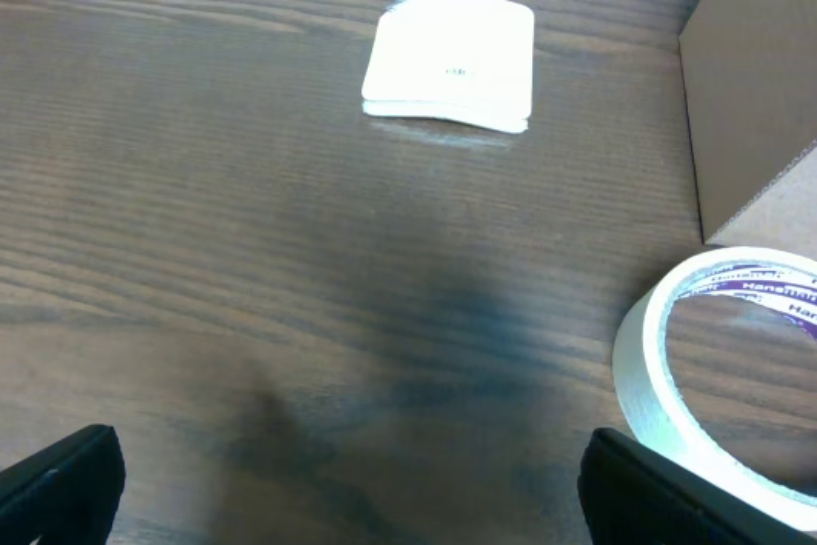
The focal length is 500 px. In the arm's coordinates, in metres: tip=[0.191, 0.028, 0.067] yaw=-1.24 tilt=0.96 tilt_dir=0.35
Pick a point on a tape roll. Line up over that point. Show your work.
Tape roll: pixel (771, 277)
Spot straight below the gripper: (350, 496)
Offset right in the image ≈ 0.152 m
Offset up in the image ≈ 0.070 m
Image right, in the arm's axes = (cos(yaw), sin(yaw)) = (cos(-1.24), sin(-1.24)) = (0.325, -0.946)
Image up, in the arm's axes = (-sin(yaw), cos(yaw)) = (0.946, 0.325)
Move = offset right × image right + offset up × image up = 0.152 × (0.325, -0.946) + 0.070 × (0.946, 0.325) = (0.116, -0.121) m
Target = tip + move = (0.191, 0.028) + (0.116, -0.121) = (0.307, -0.093) m
Length of the move = √(0.116² + (-0.121)²) = 0.168 m
Lined up already (within 0.02 m)? 0.168 ≥ 0.02, so no
